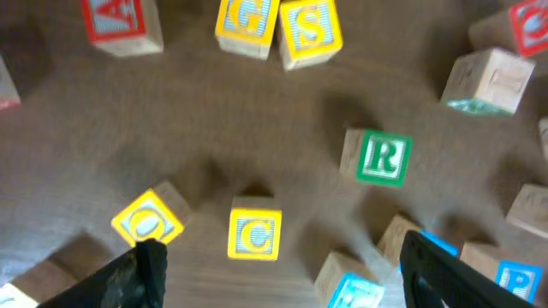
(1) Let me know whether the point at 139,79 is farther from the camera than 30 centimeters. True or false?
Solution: false
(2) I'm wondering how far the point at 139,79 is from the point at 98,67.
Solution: 2.6 centimeters
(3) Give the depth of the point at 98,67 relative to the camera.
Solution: 17.6 centimeters
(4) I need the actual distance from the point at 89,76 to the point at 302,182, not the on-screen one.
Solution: 15.5 centimeters
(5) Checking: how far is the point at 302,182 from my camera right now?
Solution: 19.3 centimeters
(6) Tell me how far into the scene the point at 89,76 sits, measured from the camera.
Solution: 17.6 centimeters
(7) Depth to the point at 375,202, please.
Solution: 19.8 centimeters
